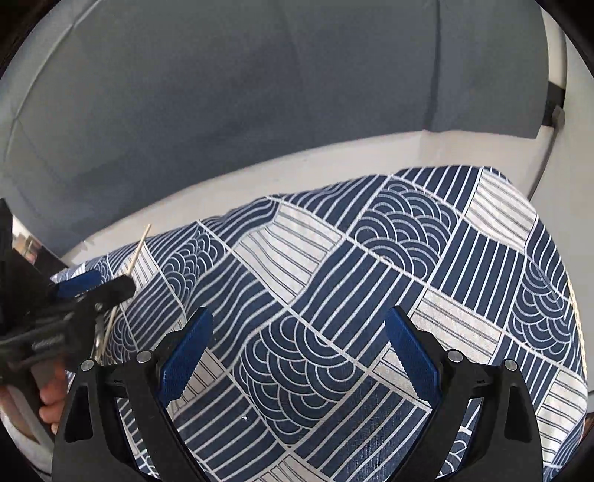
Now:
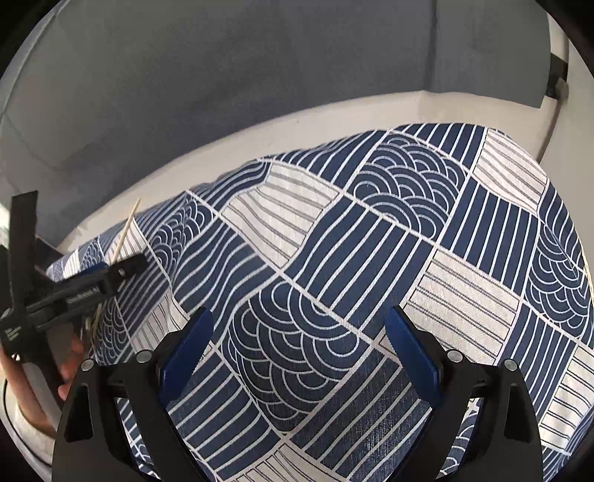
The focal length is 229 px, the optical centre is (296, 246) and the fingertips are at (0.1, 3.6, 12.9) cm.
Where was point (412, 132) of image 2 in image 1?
[411, 177]
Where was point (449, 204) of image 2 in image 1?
[441, 246]
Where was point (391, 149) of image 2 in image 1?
[390, 196]
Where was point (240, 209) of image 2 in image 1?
[251, 247]
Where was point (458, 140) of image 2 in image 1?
[453, 184]
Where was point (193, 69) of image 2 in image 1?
[208, 103]
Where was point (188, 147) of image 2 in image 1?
[200, 177]
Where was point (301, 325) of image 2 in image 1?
[305, 354]
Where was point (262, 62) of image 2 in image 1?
[274, 101]
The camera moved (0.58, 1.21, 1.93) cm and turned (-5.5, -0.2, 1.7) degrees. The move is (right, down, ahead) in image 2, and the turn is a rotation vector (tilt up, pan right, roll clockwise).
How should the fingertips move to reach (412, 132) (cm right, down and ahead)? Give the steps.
Match in image 1: (411, 177)
Lens distortion: too large to triangulate
Estimated depth ≈ 15.5 cm
Right of the camera ≈ 9.7 cm
Down from the camera ≈ -9.5 cm
Offset = (right, down, depth) - fingertips = (9.7, -9.5, 15.5) - (0.1, 3.6, 12.9) = (9.6, -13.1, 2.6) cm
Between the fingers? no
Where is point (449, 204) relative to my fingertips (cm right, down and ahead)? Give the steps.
Match in image 1: (441, 246)
Lens distortion: too large to triangulate
Estimated depth ≈ 13.1 cm
Right of the camera ≈ 10.6 cm
Down from the camera ≈ -3.0 cm
Offset = (right, down, depth) - fingertips = (10.6, -3.0, 13.1) - (0.1, 3.6, 12.9) = (10.5, -6.6, 0.2) cm
Between the fingers? no
